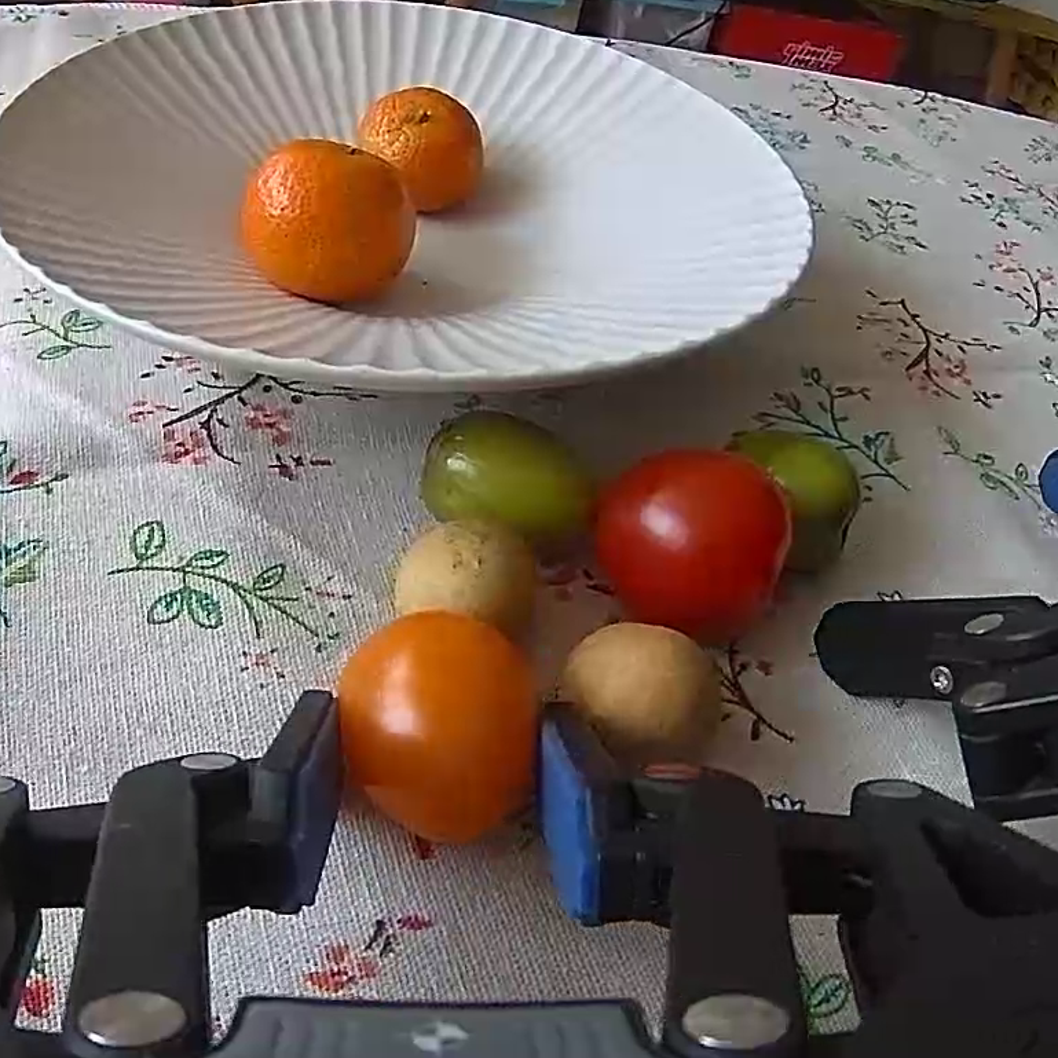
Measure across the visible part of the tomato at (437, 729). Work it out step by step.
Actual size ≈ 3.4 cm
Edges: (437, 611), (437, 841)
Size in pixels = 841 − 611 = 230 px
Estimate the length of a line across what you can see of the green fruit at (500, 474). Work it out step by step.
Actual size ≈ 3.3 cm
Edges: (427, 454), (592, 501)
Size in pixels = √((592 − 427)² + (501 − 454)²) = 172 px
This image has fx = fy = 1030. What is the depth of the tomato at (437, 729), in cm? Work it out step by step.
Depth = focal length × actual size / size in pixels = 1030 × 3.4 / 230 = 15.2 cm
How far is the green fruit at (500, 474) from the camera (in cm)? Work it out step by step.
Depth = focal length × actual size / size in pixels = 1030 × 3.3 / 172 = 19.8 cm
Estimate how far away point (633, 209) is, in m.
0.274
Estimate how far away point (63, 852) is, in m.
0.093
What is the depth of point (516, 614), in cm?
17.6
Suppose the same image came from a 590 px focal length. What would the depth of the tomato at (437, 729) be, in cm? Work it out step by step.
Depth = focal length × actual size / size in pixels = 590 × 3.4 / 230 = 8.7 cm
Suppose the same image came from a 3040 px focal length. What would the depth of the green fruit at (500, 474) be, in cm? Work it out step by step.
Depth = focal length × actual size / size in pixels = 3040 × 3.3 / 172 = 58.3 cm
